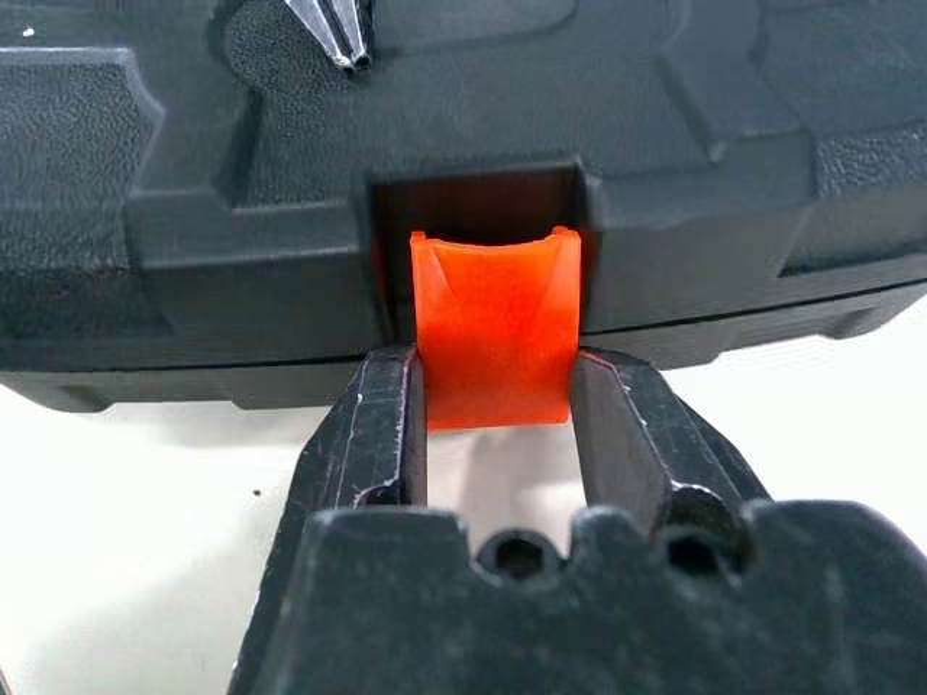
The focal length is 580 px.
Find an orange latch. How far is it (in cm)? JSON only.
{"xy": [497, 307], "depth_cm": 9.5}
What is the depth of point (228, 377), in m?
0.11
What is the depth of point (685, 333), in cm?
11.3
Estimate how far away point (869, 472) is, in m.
0.12
